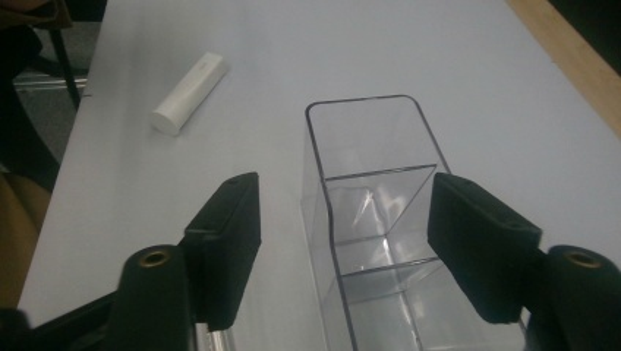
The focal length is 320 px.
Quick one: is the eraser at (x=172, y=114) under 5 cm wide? yes
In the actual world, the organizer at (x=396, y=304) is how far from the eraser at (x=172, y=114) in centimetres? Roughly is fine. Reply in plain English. About 22 cm apart.
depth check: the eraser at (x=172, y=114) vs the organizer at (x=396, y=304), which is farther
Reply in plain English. It would be the eraser.
